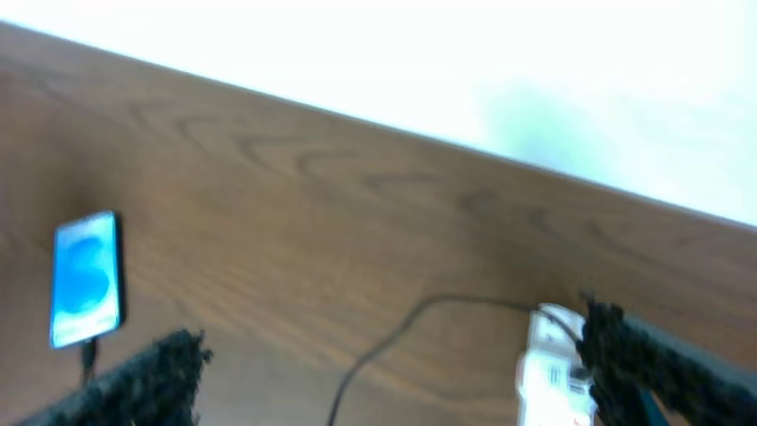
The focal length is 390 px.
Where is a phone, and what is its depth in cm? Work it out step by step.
Pixel: (88, 273)
Opposite edges: (53, 279), (122, 279)
Span in the image = 122 - 53 = 69 px
Actual span ≈ 8.1 cm
Depth = focal length · actual span / span in the image = 390 · 8.1 / 69 = 45.8 cm
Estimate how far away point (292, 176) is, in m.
0.540
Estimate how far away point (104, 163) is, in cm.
54.5
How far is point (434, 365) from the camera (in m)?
0.421
